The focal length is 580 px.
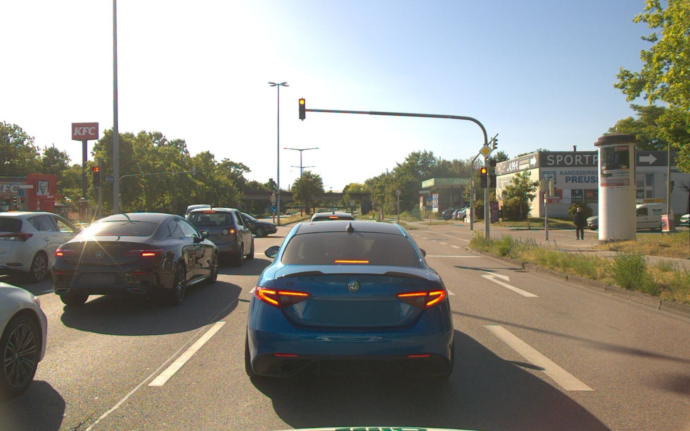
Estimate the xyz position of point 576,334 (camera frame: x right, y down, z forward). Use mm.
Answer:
(2935, 1524, 7553)

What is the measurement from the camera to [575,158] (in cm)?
5525

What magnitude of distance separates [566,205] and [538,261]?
41.8m

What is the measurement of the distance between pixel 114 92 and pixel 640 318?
2315cm

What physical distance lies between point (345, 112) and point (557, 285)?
45.8 ft

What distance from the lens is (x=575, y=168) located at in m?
55.7

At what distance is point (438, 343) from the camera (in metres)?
4.57

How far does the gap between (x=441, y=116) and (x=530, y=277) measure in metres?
11.8

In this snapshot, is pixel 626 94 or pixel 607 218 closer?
pixel 607 218

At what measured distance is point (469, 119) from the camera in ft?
81.5

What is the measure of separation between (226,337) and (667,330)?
19.3ft

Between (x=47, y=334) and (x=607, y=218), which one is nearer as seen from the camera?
(x=47, y=334)

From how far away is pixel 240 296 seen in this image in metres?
10.4

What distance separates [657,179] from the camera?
183ft

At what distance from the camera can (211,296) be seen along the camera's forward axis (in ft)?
34.1

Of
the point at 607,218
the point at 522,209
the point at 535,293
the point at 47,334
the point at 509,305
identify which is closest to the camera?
the point at 47,334

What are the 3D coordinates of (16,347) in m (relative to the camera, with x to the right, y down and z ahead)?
(-2.71, 1.05, 4.70)

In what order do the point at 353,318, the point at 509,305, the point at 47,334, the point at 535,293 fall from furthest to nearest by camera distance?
the point at 535,293
the point at 509,305
the point at 47,334
the point at 353,318

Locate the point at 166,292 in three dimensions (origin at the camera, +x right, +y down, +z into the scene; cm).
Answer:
(-286, 120, 904)

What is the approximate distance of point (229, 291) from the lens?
36.8 feet

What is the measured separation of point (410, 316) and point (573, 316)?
522 centimetres

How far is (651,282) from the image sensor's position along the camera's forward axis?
34.8 ft
